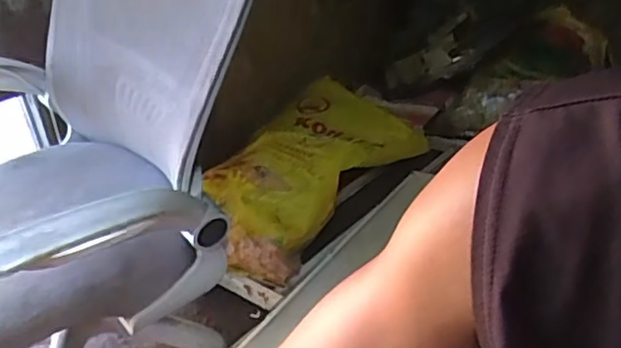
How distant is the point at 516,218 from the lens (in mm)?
257

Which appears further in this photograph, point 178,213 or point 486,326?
point 178,213

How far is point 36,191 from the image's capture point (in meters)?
1.007

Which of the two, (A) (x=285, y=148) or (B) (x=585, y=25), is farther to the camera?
(B) (x=585, y=25)

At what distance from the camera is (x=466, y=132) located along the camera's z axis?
1554 millimetres

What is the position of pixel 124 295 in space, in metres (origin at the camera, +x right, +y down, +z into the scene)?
(-0.268, 0.175, 0.861)

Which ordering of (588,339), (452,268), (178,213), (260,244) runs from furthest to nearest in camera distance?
(260,244) → (178,213) → (452,268) → (588,339)

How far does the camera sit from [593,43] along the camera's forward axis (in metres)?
1.671

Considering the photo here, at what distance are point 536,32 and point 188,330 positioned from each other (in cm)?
127.0

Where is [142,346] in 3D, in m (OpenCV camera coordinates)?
(-0.320, 0.330, 1.142)

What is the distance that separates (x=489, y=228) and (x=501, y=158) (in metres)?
0.032

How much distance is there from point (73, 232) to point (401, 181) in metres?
0.909

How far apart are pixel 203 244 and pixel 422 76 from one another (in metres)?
0.994

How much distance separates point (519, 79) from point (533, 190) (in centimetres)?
133.7

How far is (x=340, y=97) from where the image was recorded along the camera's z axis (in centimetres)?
157.9

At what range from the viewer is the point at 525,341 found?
0.260 meters

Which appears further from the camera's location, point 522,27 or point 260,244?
point 522,27

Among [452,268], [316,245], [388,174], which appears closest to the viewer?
[452,268]

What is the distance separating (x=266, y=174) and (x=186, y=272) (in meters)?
0.371

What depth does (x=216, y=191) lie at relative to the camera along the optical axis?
4.095 feet

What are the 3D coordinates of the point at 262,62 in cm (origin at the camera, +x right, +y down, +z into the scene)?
(-13.6, -31.7, 170.3)

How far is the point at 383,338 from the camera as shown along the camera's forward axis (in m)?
0.326

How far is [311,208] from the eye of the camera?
121.4cm
